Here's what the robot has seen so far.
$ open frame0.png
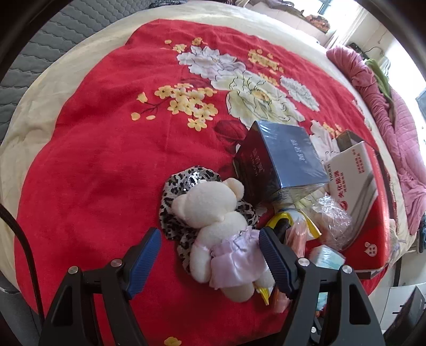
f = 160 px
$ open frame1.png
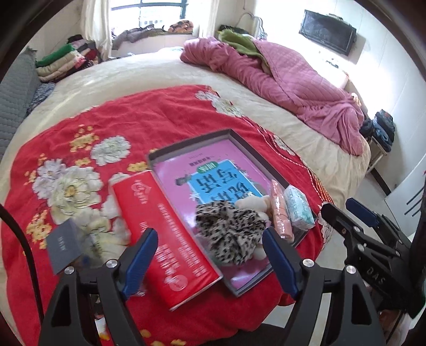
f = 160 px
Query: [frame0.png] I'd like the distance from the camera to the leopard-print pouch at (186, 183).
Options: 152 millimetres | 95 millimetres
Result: 152 millimetres
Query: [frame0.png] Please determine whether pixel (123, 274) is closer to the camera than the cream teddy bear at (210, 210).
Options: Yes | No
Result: Yes
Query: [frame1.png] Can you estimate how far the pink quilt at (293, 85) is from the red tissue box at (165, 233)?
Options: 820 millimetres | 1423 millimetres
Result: 820 millimetres
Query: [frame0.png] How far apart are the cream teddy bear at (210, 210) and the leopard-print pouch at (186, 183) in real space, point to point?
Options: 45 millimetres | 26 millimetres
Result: 45 millimetres
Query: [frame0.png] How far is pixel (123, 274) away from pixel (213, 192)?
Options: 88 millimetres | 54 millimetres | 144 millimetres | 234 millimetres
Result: 88 millimetres
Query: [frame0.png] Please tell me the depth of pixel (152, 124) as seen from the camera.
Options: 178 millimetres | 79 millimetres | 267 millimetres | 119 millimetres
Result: 178 millimetres
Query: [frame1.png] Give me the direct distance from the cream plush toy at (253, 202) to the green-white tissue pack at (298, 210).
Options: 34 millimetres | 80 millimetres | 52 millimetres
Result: 80 millimetres
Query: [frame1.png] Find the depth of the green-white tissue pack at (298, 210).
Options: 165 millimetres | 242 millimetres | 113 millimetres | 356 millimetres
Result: 242 millimetres
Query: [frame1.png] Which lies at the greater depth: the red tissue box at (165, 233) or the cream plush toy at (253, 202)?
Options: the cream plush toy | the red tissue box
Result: the cream plush toy
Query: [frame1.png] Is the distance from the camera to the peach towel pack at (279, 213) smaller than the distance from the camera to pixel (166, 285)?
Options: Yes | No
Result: No
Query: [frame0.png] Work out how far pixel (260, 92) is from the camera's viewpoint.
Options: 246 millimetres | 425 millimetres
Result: 246 millimetres
